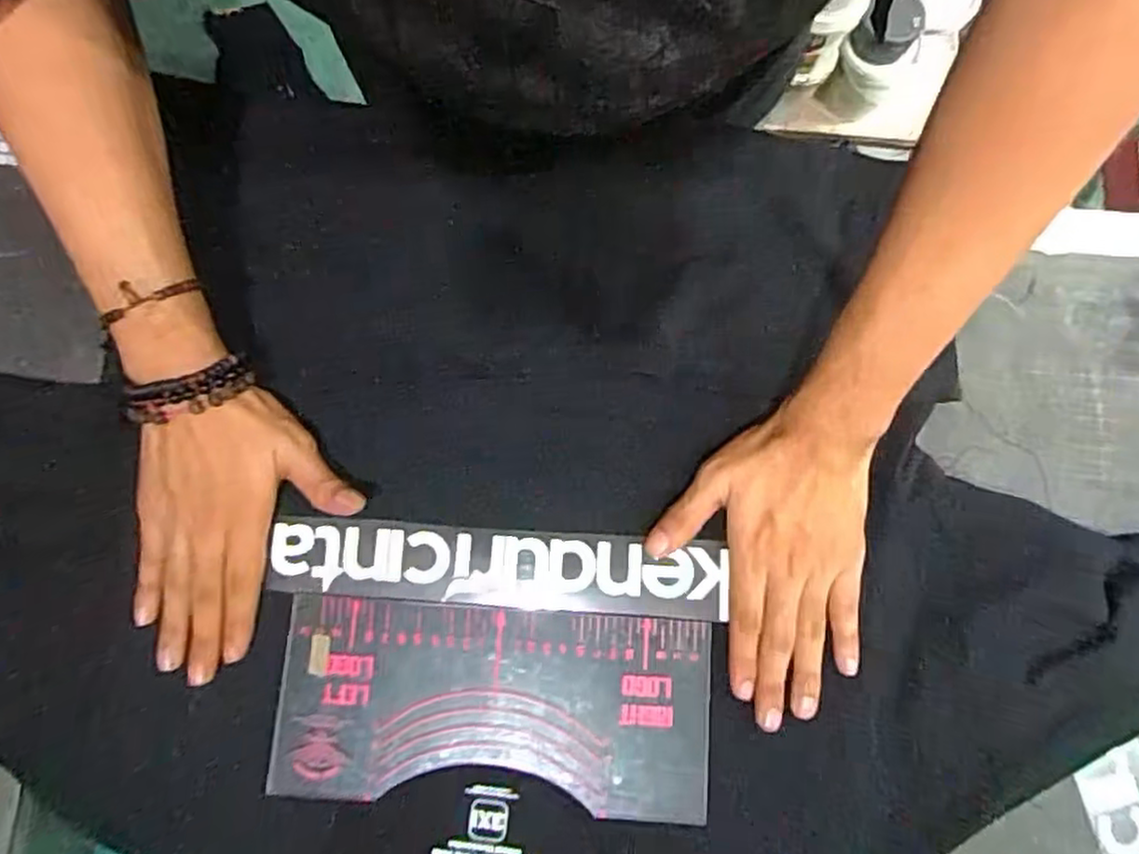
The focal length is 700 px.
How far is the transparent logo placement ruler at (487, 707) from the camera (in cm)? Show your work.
Opposite edges: (280, 693), (709, 724)
Physical size: about 25.7 cm
Apparent size = sqrt((709 - 280)^2 + (724 - 693)^2) = 430 px
Distance from the camera = focal length * physical size / apparent size = 700 * 25.7 / 430 = 41.8 cm
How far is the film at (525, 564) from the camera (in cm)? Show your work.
Opposite edges: (271, 549), (728, 582)
Physical size: about 28.8 cm
Apparent size = sqrt((728 - 271)^2 + (582 - 549)^2) = 458 px
Distance from the camera = focal length * physical size / apparent size = 700 * 28.8 / 458 = 44.0 cm
